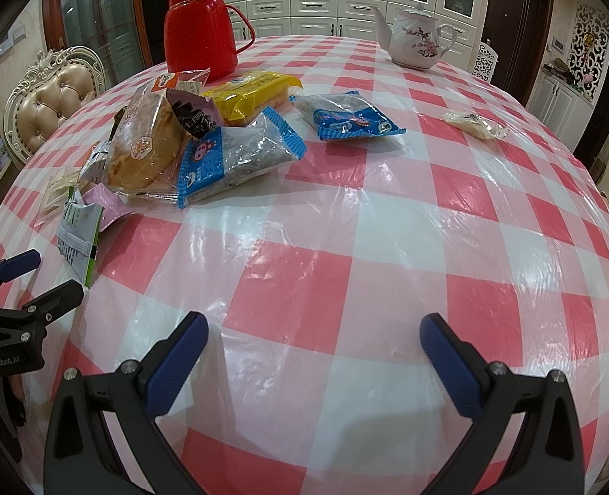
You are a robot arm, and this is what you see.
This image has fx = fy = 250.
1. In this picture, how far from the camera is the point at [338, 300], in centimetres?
The depth is 12.2 centimetres.
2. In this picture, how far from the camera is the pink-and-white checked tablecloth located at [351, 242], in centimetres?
The depth is 14.2 centimetres.
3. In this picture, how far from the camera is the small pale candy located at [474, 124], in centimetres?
The depth is 21.4 centimetres.
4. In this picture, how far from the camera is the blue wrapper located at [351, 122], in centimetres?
The depth is 18.6 centimetres.
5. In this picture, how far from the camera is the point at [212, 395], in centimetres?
The depth is 9.5 centimetres.
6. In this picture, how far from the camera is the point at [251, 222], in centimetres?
The depth is 15.2 centimetres.
